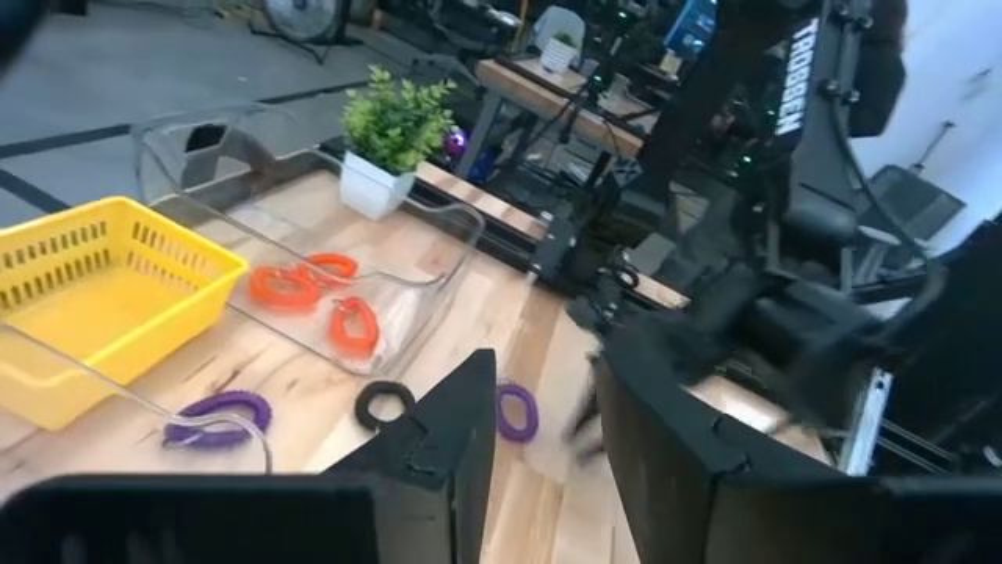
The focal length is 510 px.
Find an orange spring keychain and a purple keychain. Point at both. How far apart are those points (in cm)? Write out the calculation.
Orange spring keychain: at (353, 345), depth ≈ 43.6 cm
Purple keychain: at (520, 436), depth ≈ 43.4 cm
Offset across the image ≈ 16.3 cm
Depth offset = 43.6 − 43.4 = 0.2 cm
Straight-line distance = √(offset across the image² + depth offset²) = √(16.3² + 0.2²) = 16.3 cm
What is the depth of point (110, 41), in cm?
287.0
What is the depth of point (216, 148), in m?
0.49
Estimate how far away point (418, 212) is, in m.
0.68
